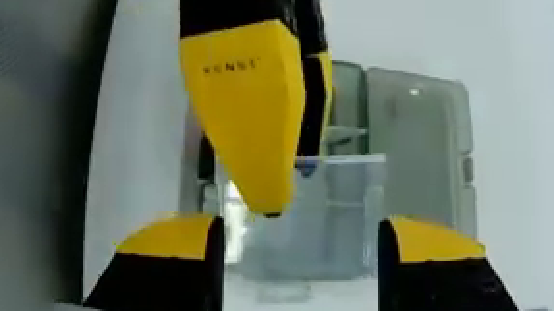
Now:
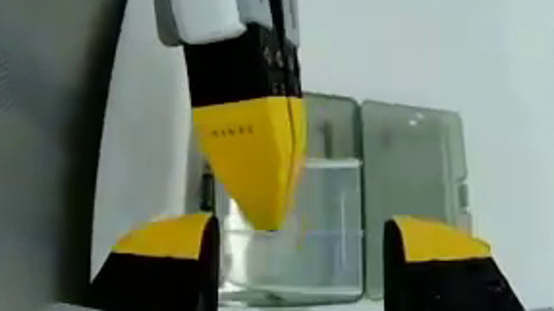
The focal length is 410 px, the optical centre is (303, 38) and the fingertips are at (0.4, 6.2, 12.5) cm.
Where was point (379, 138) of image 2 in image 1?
[384, 106]
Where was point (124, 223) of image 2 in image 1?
[125, 213]
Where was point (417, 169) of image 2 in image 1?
[422, 140]
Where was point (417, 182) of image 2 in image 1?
[422, 153]
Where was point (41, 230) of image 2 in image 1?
[33, 204]
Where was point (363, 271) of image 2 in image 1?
[364, 247]
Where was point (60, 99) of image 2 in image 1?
[56, 68]
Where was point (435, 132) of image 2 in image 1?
[439, 102]
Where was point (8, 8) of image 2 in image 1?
out of view
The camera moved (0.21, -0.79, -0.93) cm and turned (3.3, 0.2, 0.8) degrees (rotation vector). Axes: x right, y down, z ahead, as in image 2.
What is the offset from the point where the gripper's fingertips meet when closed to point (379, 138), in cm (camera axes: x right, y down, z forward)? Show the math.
Same point in image 1: (384, 106)
Lens distortion: small
Without the rotation = (384, 106) rotated by (-3.3, -0.2, -0.8) degrees = (385, 129)
Shift in y = 129 - 138 = -9 px, too small to triangulate
Estimated depth ≈ 33.1 cm
Right of the camera ≈ 6.4 cm
Down from the camera ≈ 8.3 cm
From the fingertips = (right, down, depth) - fingertips = (6.4, 8.3, 33.1) - (0.4, 6.2, 12.5) = (6.0, 2.1, 20.6) cm
Would closing now pinch that exact spot? no
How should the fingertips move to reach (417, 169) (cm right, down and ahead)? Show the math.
Same point in image 1: (422, 140)
Lens distortion: too large to triangulate
Estimated depth ≈ 33.3 cm
Right of the camera ≈ 10.0 cm
Down from the camera ≈ 11.3 cm
From the fingertips = (right, down, depth) - fingertips = (10.0, 11.3, 33.3) - (0.4, 6.2, 12.5) = (9.6, 5.1, 20.8) cm
Would closing now pinch that exact spot? no
